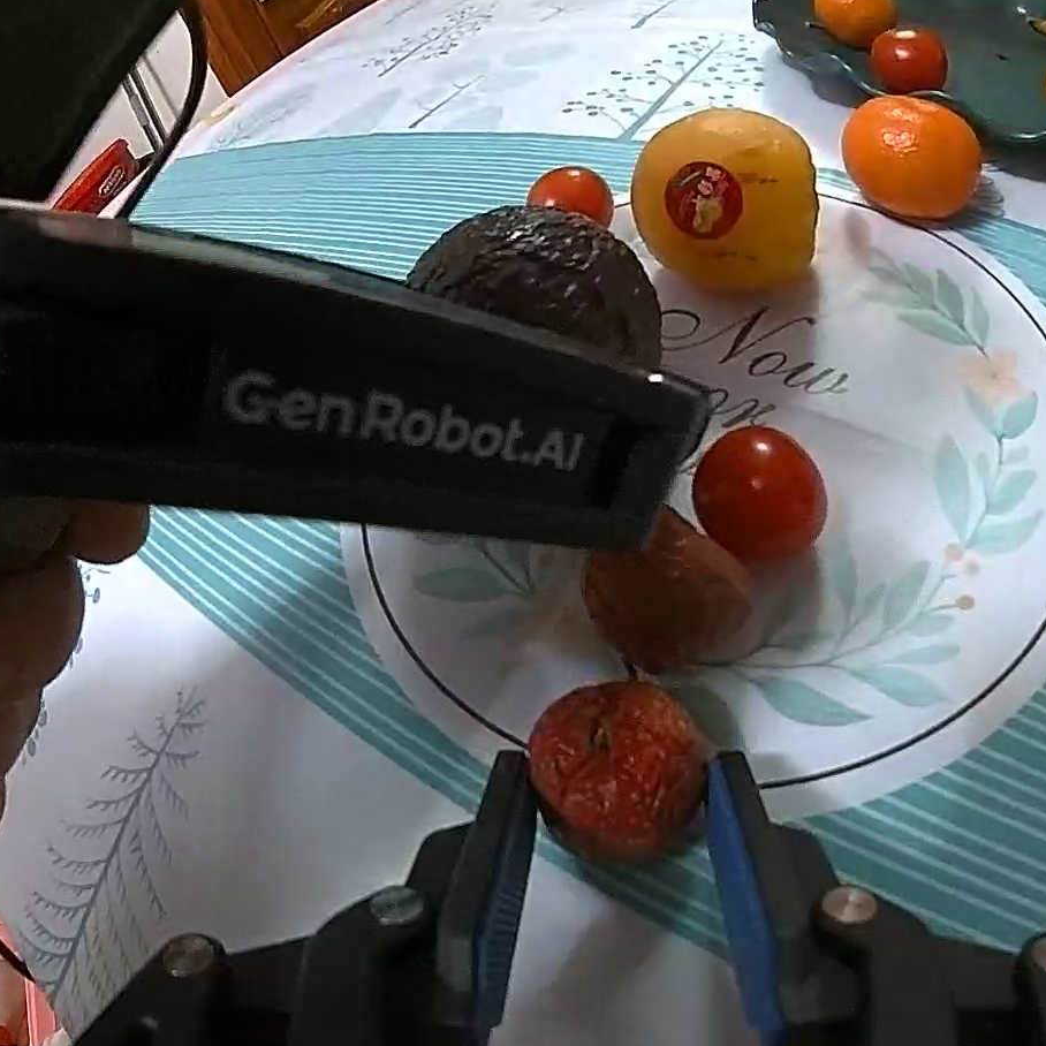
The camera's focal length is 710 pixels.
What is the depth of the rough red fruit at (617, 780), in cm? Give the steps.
True span ≈ 3.2 cm
Endpoints: (617, 681), (617, 861)
Span in pixels = 861 - 681 = 180 px
Distance = focal length · true span / span in pixels = 710 · 3.2 / 180 = 12.6 cm
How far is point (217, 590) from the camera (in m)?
0.18
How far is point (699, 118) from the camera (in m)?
0.16
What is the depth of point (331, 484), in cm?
6.0
